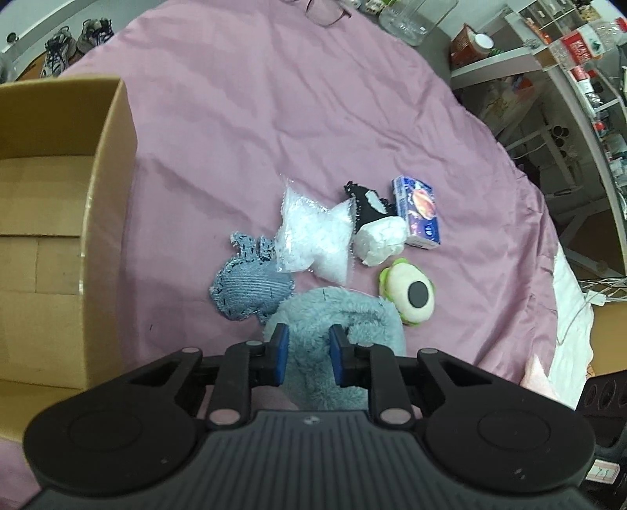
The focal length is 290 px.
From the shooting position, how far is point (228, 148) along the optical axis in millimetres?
239

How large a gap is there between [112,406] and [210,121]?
25.0 centimetres

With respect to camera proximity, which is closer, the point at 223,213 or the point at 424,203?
the point at 223,213

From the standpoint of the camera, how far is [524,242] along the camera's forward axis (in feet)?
1.39

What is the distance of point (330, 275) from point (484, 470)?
8.10 inches

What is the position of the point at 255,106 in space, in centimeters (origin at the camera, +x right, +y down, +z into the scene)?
(-5.4, -15.4, 25.8)

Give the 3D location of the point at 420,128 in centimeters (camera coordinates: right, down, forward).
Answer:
(15.3, -18.7, 35.8)

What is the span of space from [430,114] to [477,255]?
0.717 ft

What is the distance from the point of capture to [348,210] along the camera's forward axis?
24.2cm

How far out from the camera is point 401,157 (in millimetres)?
326

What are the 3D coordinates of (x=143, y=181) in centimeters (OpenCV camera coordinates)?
(-13.6, -6.5, 20.4)

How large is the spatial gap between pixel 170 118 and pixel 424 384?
273 mm

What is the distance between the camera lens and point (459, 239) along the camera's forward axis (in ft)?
1.11

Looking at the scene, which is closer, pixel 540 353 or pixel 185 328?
pixel 185 328

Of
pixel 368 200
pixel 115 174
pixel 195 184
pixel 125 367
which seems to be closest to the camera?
pixel 115 174

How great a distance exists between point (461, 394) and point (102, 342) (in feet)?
0.53

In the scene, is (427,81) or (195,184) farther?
(427,81)

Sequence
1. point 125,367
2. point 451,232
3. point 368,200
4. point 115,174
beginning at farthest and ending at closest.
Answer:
point 451,232
point 368,200
point 125,367
point 115,174

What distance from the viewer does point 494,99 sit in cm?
64.1

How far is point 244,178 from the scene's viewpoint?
23.9 cm

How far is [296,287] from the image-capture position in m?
0.24

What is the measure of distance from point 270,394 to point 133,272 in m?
0.14

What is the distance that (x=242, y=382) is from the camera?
76mm
